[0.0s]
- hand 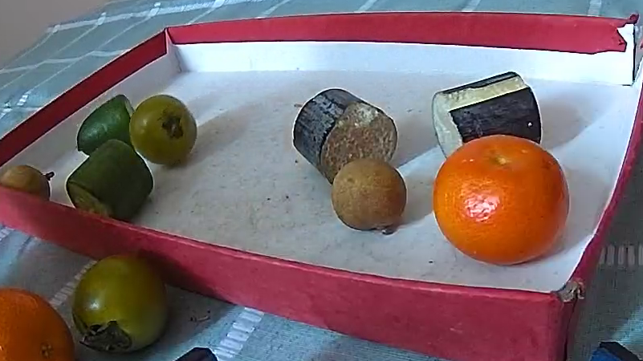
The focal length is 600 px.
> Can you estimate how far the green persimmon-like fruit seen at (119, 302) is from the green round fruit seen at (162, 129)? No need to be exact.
12 cm
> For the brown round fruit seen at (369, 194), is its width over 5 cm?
no
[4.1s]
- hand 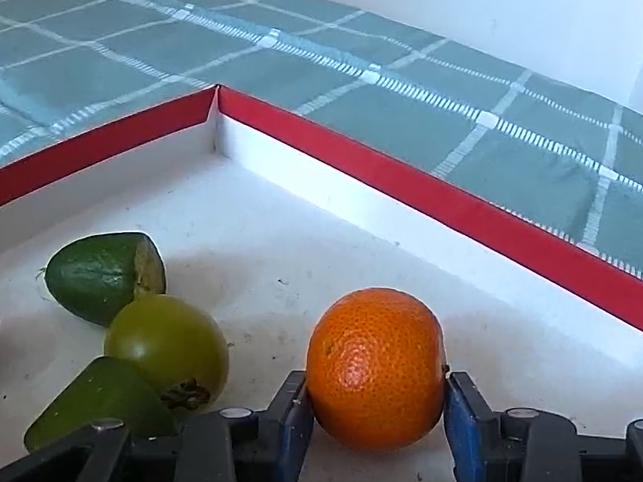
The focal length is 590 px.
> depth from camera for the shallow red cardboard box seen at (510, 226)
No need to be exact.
23 cm
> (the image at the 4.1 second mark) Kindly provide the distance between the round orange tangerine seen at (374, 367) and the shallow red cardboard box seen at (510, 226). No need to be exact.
12 cm
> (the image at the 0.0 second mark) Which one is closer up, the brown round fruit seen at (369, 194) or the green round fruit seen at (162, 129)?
the brown round fruit
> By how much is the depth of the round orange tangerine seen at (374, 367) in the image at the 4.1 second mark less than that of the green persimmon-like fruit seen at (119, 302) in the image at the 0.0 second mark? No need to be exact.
5 cm
